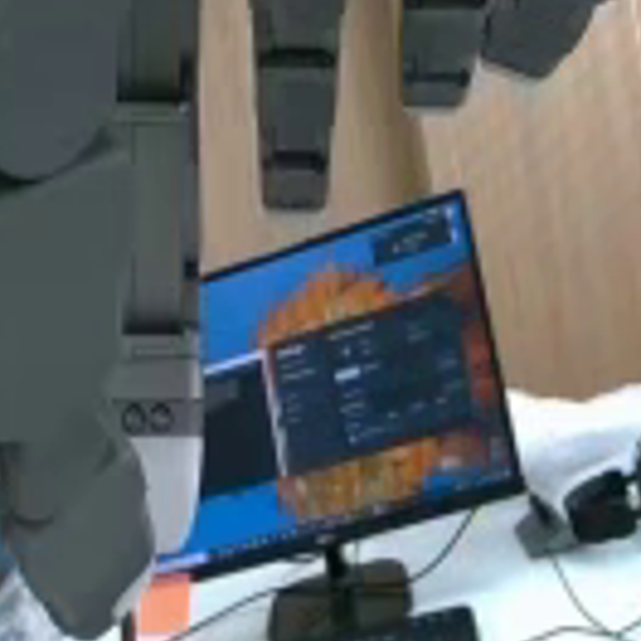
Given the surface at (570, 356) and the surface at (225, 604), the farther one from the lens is the surface at (570, 356).
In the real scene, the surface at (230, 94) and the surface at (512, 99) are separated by 108 cm, point to point.
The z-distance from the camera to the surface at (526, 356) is 260 cm.
